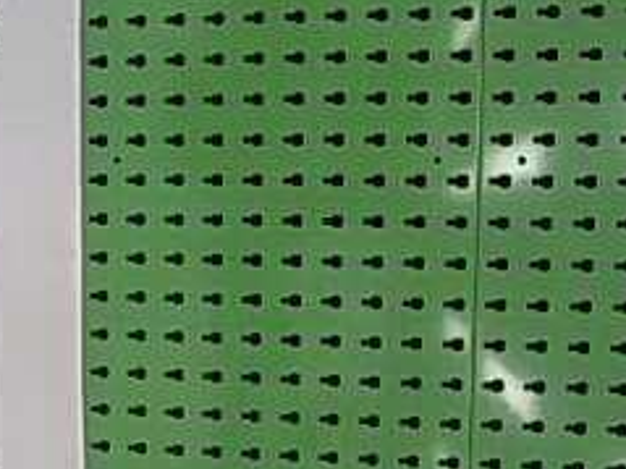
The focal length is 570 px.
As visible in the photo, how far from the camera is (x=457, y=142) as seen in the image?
0.700m

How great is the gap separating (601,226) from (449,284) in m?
0.189

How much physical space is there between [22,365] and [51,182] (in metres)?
0.208

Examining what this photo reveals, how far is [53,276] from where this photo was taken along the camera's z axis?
2.083 ft

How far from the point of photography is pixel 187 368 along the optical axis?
708mm

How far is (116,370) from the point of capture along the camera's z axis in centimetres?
71.0

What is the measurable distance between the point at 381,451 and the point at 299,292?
22.5 cm

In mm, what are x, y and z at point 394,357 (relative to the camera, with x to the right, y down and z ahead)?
(99, 153, 705)

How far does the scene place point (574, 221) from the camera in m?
0.698

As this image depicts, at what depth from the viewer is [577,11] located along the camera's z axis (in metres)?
0.691

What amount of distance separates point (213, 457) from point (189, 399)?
81 millimetres

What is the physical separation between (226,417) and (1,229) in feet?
1.172

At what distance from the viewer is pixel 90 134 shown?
27.65 inches

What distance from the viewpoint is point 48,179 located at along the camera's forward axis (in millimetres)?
619

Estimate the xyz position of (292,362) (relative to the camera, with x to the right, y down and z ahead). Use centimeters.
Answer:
(-2.8, 16.2, 70.6)

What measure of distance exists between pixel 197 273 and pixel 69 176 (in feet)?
0.649

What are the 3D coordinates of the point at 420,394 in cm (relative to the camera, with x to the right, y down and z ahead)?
(13.1, 19.8, 70.5)

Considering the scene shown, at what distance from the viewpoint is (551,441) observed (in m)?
0.704
